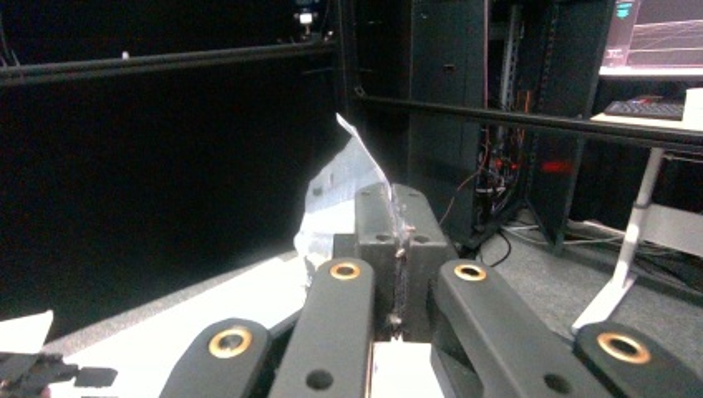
**Which object, the surface at (529, 181) or the surface at (82, 189), has more distance to the camera?**
The surface at (529, 181)

**How far is the surface at (574, 100) from where the picture was taken?**
4.5 ft

**Estimate depth: the surface at (214, 226).**
4.3 ft

